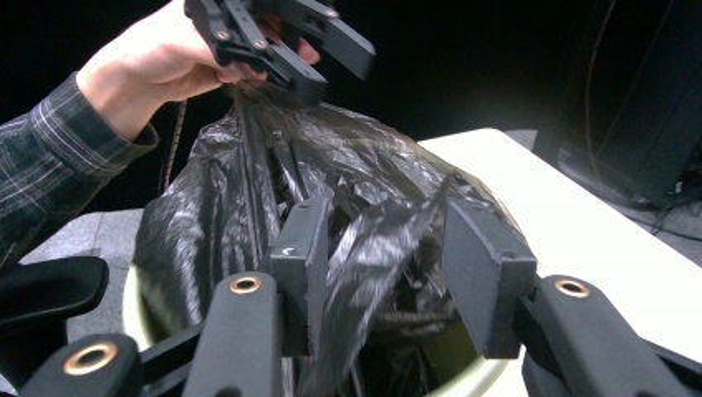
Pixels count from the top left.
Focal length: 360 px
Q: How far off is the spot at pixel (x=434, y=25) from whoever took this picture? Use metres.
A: ~1.23 metres.
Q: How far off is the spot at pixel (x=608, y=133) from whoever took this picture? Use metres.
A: ~1.46 metres.
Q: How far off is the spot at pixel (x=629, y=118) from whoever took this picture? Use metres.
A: ~1.39 metres.
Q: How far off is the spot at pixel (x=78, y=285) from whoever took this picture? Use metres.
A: ~0.41 metres.
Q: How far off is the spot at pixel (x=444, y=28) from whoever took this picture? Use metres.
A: ~1.25 metres.
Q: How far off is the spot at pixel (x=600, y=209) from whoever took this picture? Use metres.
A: ~0.51 metres.
